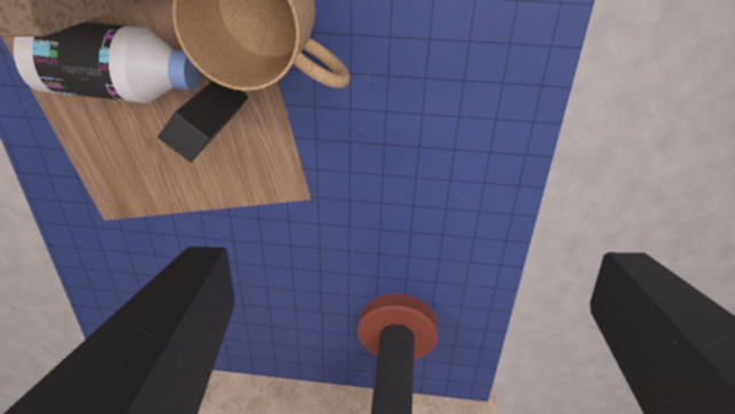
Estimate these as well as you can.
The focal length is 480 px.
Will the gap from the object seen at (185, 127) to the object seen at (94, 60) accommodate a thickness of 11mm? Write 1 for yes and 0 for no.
0
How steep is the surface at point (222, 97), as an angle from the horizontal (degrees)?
around 90°
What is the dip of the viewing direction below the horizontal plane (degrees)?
around 57°
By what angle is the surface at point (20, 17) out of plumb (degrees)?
around 90°
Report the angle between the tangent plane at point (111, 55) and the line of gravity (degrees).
around 61°
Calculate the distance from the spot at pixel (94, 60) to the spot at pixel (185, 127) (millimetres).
around 94mm
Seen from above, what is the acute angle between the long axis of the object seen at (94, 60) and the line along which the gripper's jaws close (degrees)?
around 4°
